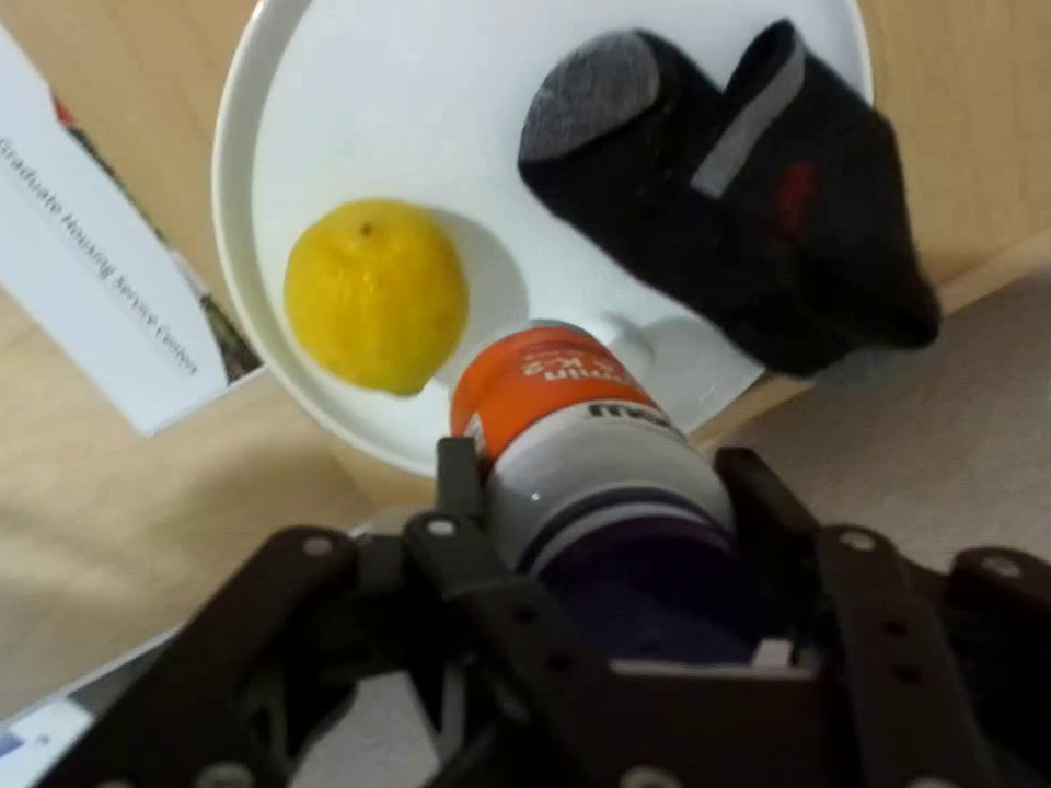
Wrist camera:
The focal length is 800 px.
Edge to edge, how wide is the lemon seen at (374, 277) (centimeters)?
About 6.6 cm across.
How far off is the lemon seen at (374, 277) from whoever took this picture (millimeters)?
It's roughly 268 mm from the lens.
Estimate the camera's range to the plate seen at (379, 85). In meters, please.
Around 0.292 m.
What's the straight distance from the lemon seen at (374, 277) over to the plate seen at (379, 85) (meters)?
Somewhere around 0.077 m.
